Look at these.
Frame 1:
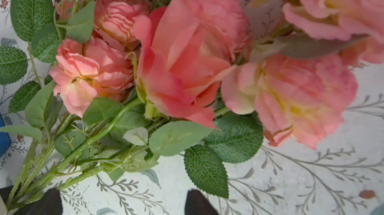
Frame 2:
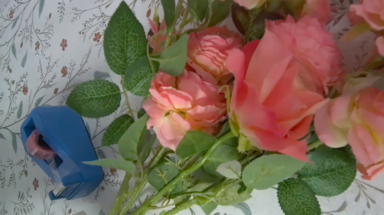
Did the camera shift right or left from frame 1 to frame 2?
Left
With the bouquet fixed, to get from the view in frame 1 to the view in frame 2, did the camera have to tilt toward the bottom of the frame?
No
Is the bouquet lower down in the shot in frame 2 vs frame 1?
Yes
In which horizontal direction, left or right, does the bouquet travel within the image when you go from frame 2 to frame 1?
Left
